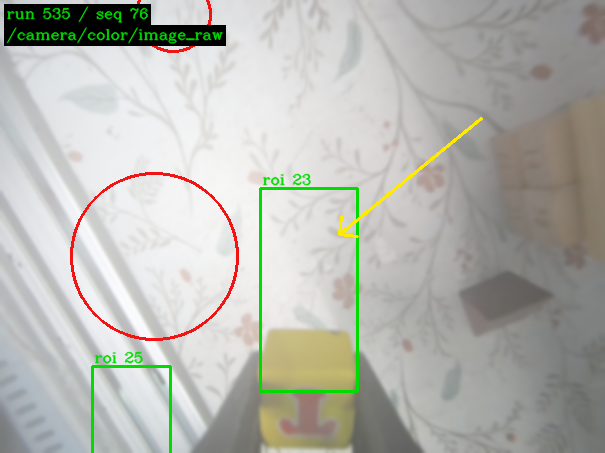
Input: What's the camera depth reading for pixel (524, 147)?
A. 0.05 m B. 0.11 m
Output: B
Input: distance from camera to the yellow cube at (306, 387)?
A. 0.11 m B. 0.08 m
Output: B
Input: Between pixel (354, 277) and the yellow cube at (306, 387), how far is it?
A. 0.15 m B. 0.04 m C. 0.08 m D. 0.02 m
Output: C
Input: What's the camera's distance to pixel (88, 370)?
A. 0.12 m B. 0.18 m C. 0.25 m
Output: B
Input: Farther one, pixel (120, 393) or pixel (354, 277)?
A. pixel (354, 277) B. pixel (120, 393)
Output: B
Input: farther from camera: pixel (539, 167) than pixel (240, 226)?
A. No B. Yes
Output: A
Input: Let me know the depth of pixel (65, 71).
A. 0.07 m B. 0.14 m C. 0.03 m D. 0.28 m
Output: B
